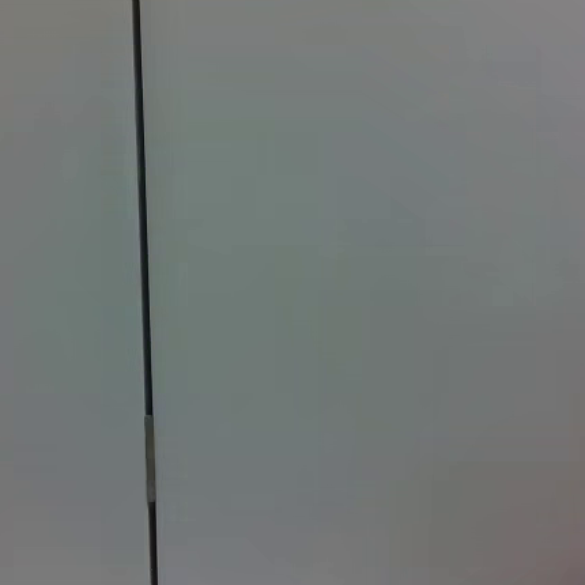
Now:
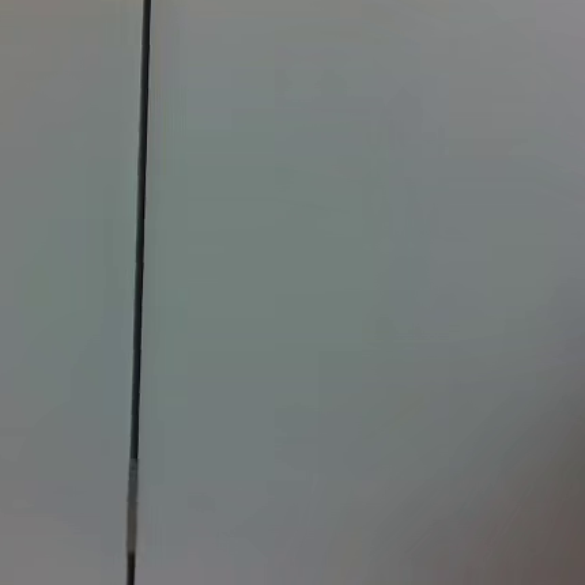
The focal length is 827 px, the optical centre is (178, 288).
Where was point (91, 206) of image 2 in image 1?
[91, 174]
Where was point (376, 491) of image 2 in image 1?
[384, 434]
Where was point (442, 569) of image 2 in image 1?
[452, 504]
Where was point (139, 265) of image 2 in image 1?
[142, 229]
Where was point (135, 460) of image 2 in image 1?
[150, 418]
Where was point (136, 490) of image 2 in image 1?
[153, 446]
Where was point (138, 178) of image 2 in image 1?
[135, 144]
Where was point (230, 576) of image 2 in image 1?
[248, 522]
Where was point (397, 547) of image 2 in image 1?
[408, 486]
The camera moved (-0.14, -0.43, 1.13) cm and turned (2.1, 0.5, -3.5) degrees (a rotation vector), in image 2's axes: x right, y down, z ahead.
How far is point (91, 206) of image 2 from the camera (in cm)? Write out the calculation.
Same point in image 1: (91, 174)
Lens distortion: small
With the camera's turn undone = (91, 174) rotated by (-2.1, -0.5, 3.5) degrees = (90, 199)
Disparity in y = 199 − 206 = -7 px, too small to triangulate
Depth ≈ 42.8 cm
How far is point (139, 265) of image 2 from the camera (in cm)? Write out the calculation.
Same point in image 1: (142, 229)
Lens distortion: small
With the camera's turn undone = (142, 229) rotated by (-2.1, -0.5, 3.5) degrees = (138, 257)
Disparity in y = 257 − 265 = -8 px, too small to triangulate
Depth ≈ 42.9 cm
